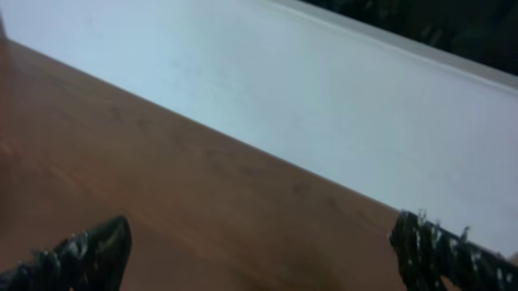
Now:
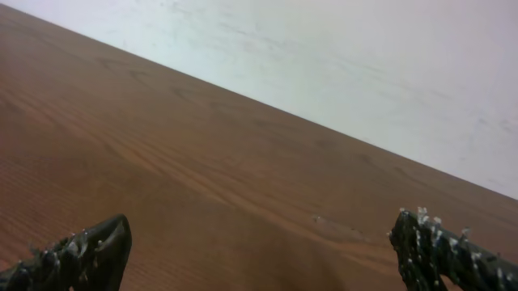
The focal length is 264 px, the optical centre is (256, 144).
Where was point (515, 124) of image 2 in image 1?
[454, 180]
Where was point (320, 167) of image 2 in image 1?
[290, 215]
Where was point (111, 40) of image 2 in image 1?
[122, 84]
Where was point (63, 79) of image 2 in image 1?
[86, 137]
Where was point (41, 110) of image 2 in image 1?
[74, 174]
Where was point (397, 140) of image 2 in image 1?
[362, 184]
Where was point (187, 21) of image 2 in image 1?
[187, 77]
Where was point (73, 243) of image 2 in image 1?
on the gripper
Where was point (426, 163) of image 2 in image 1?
[385, 204]
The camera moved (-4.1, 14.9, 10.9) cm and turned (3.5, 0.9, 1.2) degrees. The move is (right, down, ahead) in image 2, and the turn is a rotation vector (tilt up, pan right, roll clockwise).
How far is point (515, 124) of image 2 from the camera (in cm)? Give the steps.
Same point in image 1: (454, 180)
Lens distortion: small
With the camera's turn undone = (454, 180) rotated by (-3.5, -0.9, -1.2) degrees = (450, 192)
Parallax in y = 192 − 124 = 68 px
Pixels from centre = 192 − 144 = 48 px
Depth = (focal length × move down − pixels from centre × move ahead) / parallax = (264 × 14.9 − 48 × 10.9) / 68 = (3933.6 − 523.2) / 68 = 3410.4 / 68 = 50.2 cm
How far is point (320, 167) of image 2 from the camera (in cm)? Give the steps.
Same point in image 1: (290, 215)
Lens distortion: small
With the camera's turn undone = (290, 215) rotated by (-3.5, -0.9, -1.2) degrees = (288, 232)
Parallax in y = 232 − 167 = 65 px
Pixels from centre = 232 − 144 = 88 px
Depth = (focal length × move down − pixels from centre × move ahead) / parallax = (264 × 14.9 − 88 × 10.9) / 65 = (3933.6 − 959.2) / 65 = 2974.4 / 65 = 45.8 cm
